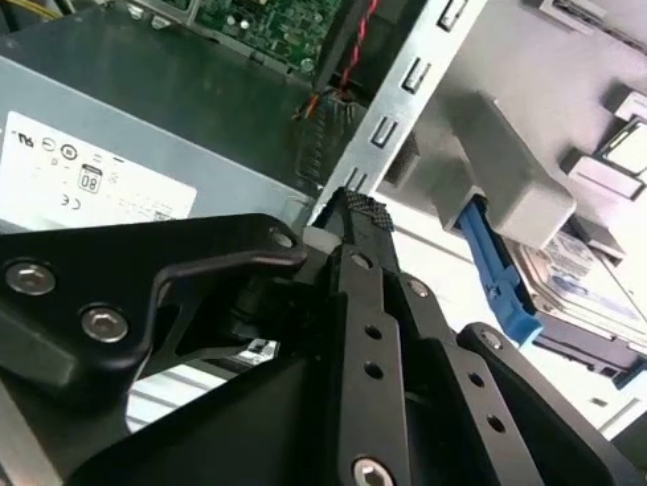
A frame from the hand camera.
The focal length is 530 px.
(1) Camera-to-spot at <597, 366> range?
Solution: approx. 0.264 meters
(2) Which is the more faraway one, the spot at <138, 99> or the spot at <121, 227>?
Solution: the spot at <138, 99>
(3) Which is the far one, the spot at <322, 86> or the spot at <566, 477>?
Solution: the spot at <322, 86>
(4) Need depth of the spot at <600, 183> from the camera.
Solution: approx. 0.361 meters
